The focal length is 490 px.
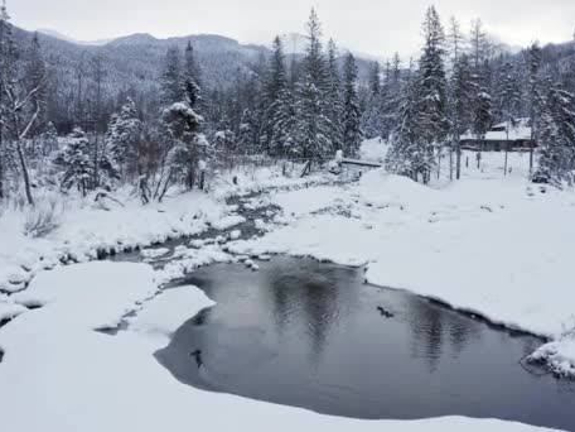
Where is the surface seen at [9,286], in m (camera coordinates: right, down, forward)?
(-9.14, 2.30, 15.83)

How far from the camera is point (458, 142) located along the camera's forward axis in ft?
135

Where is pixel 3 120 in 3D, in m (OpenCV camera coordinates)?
(-17.52, -5.86, 29.68)

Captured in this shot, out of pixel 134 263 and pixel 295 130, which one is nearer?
pixel 134 263

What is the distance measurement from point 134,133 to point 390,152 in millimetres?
21570

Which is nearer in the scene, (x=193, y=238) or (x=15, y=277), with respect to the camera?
(x=15, y=277)

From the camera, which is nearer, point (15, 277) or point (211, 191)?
point (15, 277)

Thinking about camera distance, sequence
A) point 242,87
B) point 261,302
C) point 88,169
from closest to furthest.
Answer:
point 261,302, point 88,169, point 242,87

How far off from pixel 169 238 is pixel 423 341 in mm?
15072

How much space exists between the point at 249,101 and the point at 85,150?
35.4 meters

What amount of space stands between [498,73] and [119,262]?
7735cm

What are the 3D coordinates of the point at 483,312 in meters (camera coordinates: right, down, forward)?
(6.03, 2.97, 15.11)

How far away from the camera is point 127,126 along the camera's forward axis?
3756cm

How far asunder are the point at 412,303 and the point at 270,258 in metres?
7.48

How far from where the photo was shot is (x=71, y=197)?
30.5 metres

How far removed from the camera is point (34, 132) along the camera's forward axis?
42.7 m

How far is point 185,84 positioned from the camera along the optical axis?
3450 centimetres

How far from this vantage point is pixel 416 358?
12210mm

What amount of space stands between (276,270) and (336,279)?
99.8 inches

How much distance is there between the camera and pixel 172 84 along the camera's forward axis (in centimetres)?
3905

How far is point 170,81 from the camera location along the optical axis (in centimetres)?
4027

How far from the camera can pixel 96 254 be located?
68.0ft

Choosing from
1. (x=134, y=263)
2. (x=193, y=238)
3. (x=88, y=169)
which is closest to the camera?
(x=134, y=263)
